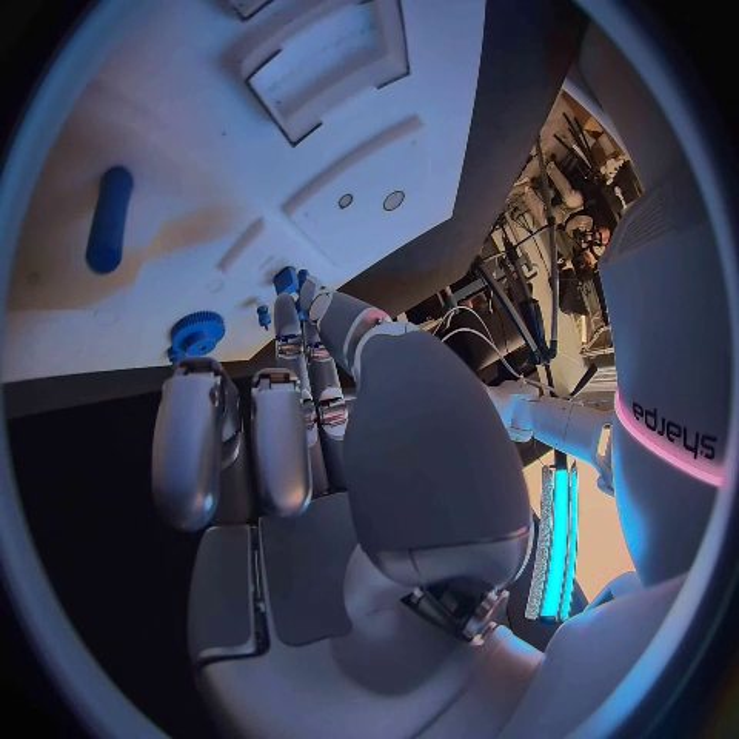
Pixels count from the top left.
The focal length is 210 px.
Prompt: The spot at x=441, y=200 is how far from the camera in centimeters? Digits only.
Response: 20.6

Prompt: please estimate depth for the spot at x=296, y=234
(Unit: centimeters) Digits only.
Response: 15.7

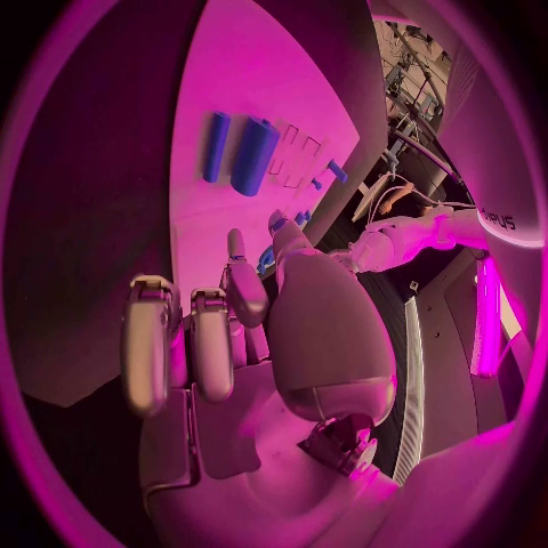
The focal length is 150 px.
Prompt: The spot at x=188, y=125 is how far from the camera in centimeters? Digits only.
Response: 8.8

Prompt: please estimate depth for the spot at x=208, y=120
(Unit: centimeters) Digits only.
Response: 9.5

